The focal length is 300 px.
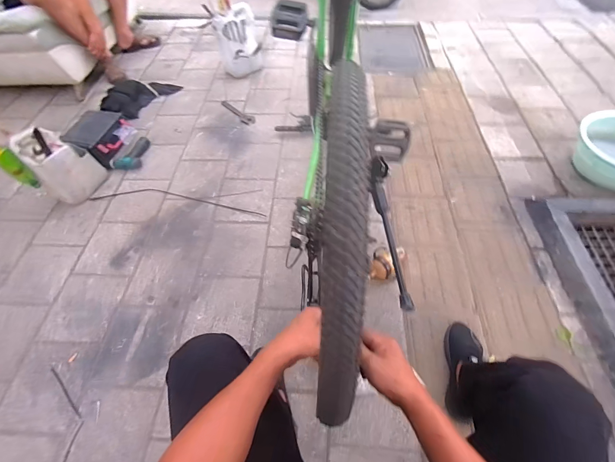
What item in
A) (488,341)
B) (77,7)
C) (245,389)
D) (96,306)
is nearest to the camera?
(245,389)

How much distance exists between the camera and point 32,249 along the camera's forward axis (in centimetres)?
121.4

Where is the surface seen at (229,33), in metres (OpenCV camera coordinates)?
(-0.443, -1.123, 1.703)

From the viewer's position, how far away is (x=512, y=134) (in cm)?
150.3

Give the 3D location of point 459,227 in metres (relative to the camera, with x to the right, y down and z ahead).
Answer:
(0.606, -0.014, 1.191)

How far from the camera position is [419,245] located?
1163 millimetres

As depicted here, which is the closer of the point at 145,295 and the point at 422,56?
the point at 145,295

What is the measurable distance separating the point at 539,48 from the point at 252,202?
2.031 metres

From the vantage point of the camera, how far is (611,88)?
1554mm

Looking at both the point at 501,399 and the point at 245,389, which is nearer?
the point at 245,389

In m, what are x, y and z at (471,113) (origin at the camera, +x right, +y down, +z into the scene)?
(0.867, -0.620, 1.571)

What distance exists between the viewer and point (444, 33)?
6.627 feet

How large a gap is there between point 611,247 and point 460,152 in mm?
687

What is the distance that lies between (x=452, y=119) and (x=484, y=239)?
73.3 cm

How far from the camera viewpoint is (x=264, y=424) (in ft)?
1.705

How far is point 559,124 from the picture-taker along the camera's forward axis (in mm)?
1466

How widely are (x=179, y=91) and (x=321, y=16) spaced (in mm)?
1034

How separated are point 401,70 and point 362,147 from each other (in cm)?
183.2

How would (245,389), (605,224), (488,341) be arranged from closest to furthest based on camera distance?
1. (245,389)
2. (488,341)
3. (605,224)

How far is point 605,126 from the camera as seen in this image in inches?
49.46

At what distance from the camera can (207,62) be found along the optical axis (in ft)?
6.419

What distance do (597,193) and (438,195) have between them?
70.4cm

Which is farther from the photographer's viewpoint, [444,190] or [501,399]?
[444,190]
